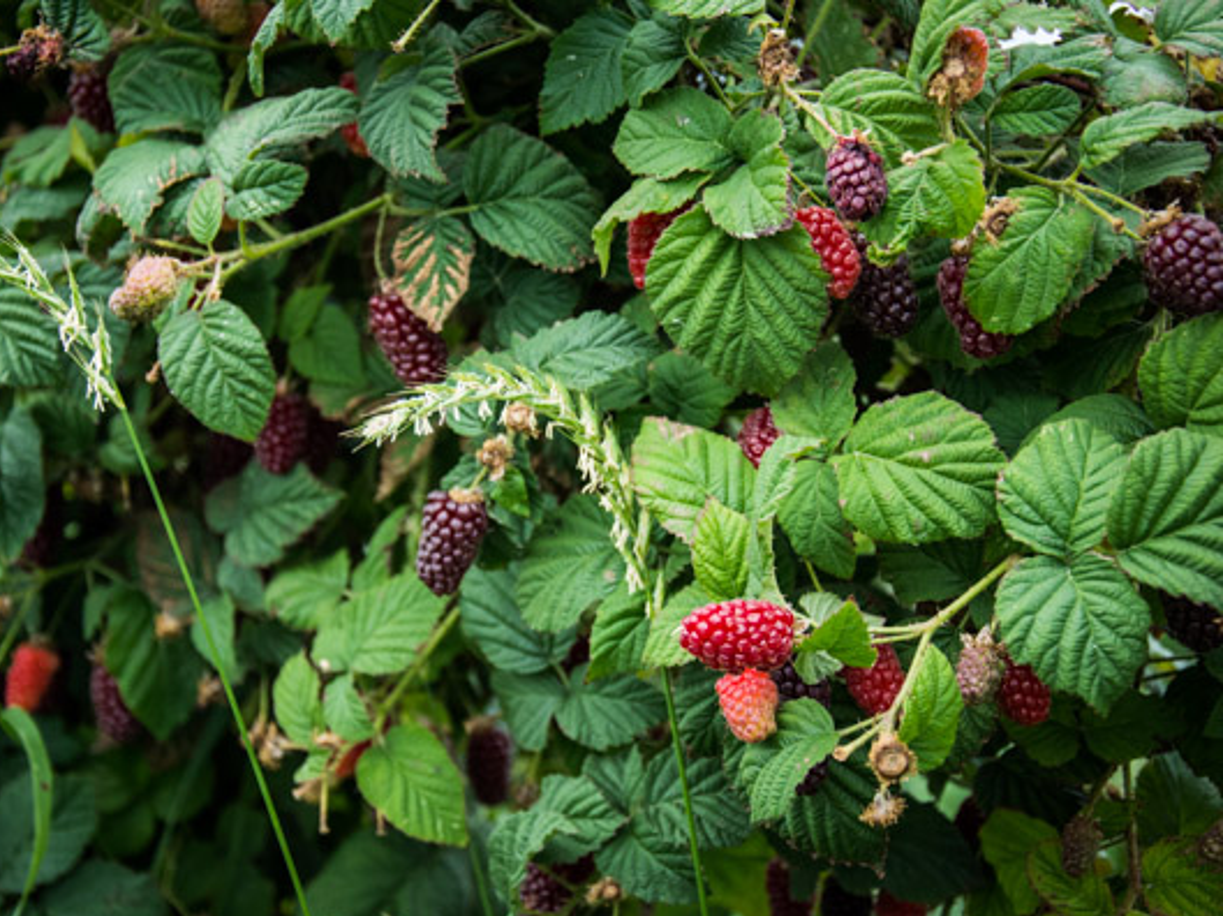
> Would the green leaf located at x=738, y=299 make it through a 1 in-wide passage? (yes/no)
No.
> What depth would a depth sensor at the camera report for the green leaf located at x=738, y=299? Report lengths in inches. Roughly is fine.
22 in.
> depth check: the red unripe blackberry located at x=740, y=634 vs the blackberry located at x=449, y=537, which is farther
The blackberry.
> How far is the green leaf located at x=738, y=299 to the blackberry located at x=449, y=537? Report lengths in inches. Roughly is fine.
5 in.
